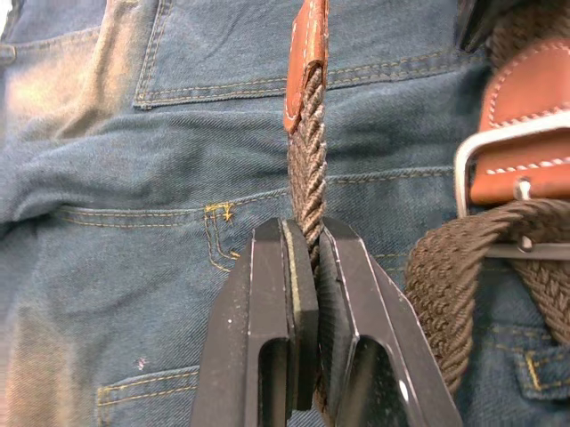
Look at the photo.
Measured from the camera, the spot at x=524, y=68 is 12.3 centimeters away.
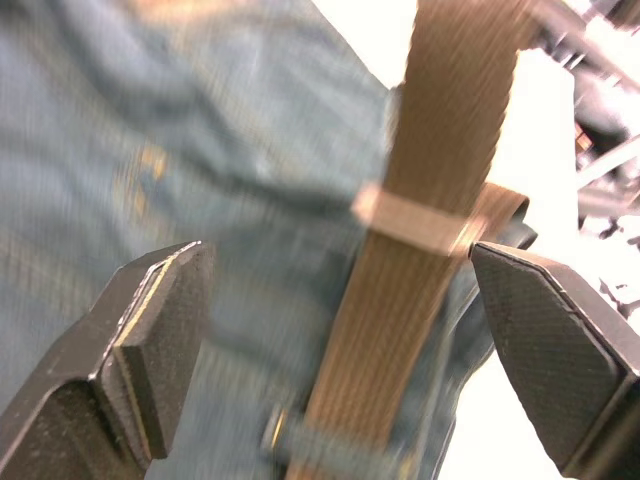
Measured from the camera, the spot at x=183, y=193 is 19.3 centimeters away.
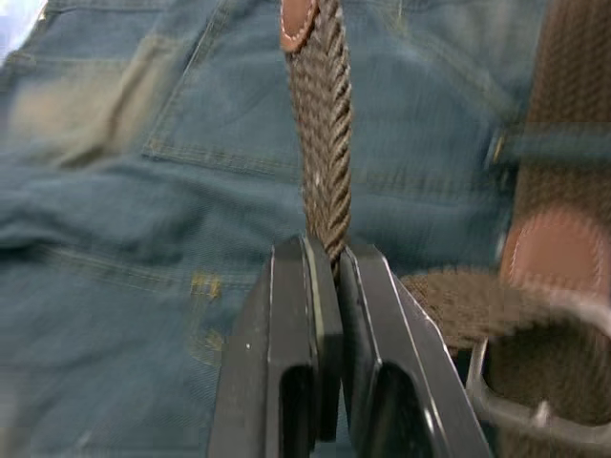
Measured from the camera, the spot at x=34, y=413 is 17.5 centimeters away.
